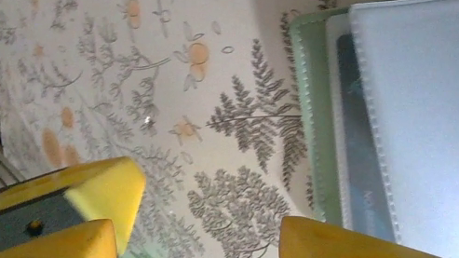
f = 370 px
Report fingertip-to-blue credit card at (370, 210) range. In cm, please. Format: JSON
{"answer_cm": 6.9}
